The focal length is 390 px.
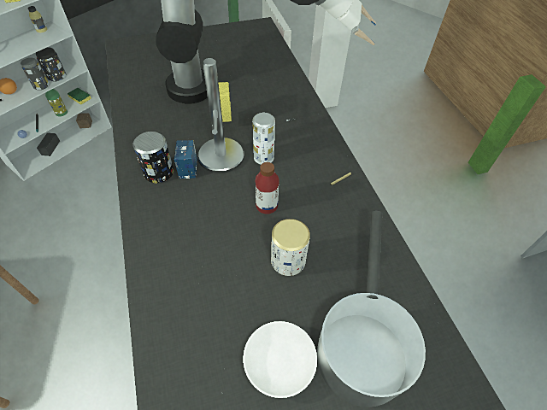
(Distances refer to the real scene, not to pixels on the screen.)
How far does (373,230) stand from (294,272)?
0.184 m

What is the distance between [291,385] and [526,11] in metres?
2.000

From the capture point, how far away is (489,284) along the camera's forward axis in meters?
1.664

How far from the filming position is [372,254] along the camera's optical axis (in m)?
0.726

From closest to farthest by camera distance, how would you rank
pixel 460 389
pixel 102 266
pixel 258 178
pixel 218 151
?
pixel 460 389 → pixel 258 178 → pixel 218 151 → pixel 102 266

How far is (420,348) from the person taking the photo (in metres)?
0.648

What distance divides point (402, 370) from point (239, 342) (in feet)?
0.982

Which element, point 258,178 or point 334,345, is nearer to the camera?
point 334,345

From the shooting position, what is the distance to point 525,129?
208.0cm

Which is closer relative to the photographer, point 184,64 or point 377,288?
point 377,288

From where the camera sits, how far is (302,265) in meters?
0.800

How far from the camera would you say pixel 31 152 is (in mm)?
2080

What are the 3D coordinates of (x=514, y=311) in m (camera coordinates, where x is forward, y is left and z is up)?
(1.593, -0.992, -0.437)

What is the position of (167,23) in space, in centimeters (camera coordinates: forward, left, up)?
(97.5, 26.5, 45.7)

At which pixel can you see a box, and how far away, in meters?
(185,159), 0.917 meters

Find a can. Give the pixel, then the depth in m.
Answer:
[153, 156], 0.884 m

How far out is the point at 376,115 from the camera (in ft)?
7.617

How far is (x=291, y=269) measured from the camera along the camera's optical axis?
0.787 metres

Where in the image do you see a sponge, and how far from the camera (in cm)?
(225, 102), 99.1 cm

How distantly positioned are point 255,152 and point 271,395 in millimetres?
558
